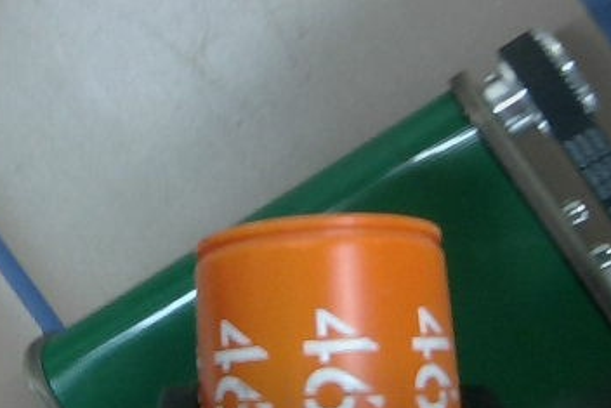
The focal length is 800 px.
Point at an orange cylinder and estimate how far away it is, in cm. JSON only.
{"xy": [325, 327], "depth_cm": 13.0}
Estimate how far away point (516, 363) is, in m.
0.212
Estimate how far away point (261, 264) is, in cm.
13.5
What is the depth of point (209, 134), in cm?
29.4
